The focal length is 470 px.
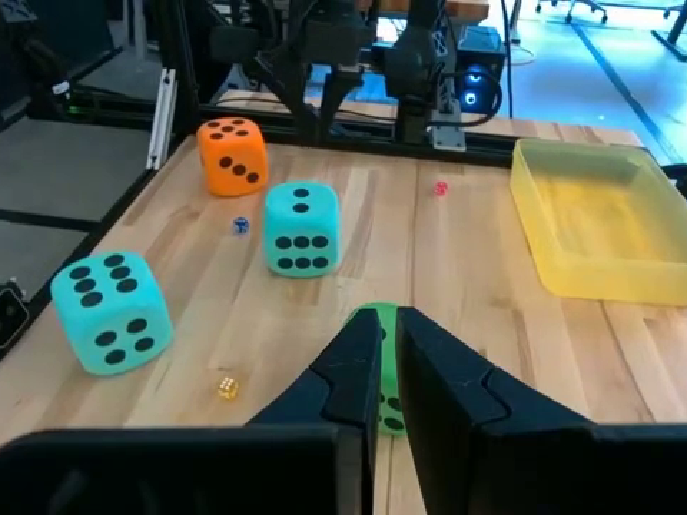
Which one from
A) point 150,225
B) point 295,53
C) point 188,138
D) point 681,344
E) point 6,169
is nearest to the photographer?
point 295,53

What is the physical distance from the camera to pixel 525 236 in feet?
1.949

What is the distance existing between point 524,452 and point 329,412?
24mm

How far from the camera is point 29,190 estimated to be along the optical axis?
81.52 inches

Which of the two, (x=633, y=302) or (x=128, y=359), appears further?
(x=633, y=302)

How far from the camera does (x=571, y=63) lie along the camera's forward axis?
349.9cm

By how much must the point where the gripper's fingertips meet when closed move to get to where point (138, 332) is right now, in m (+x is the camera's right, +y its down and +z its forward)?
(-0.190, 0.047, 0.297)

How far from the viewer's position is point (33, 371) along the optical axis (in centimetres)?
42.2

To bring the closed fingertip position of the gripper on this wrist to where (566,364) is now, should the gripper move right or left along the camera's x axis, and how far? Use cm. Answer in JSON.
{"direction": "right", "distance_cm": 20.5}

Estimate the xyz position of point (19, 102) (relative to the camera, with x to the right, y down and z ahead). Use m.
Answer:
(-1.826, -0.875, 2.623)

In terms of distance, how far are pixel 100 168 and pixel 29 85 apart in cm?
162.7

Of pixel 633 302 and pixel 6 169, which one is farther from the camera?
pixel 6 169

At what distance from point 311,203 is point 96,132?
2.460 metres

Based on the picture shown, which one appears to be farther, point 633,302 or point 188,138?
point 188,138

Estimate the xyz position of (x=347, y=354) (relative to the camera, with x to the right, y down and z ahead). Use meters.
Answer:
(0.001, 0.017, 0.081)

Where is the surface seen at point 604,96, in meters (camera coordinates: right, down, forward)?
(1.738, -1.070, 3.041)

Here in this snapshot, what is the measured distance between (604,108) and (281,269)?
3.100m

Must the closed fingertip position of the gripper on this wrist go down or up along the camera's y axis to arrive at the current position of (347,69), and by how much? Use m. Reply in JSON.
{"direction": "up", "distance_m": 0.187}

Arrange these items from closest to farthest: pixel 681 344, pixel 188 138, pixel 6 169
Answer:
pixel 681 344 < pixel 188 138 < pixel 6 169

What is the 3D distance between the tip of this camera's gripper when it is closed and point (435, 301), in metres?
0.407

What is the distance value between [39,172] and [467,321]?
7.696 ft

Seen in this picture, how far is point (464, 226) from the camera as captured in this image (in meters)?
0.605

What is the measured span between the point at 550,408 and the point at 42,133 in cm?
297.7

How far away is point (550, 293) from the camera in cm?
52.0

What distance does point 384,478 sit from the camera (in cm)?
36.3

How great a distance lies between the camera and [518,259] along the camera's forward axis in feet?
1.838

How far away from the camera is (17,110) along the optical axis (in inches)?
102.01
